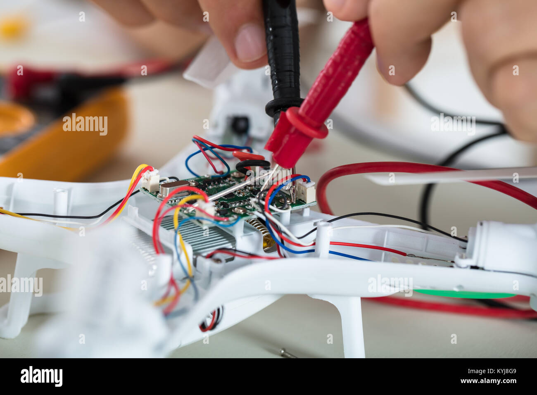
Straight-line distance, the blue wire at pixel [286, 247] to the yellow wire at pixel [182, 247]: 50 millimeters.
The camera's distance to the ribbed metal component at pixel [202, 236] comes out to 316 millimeters.
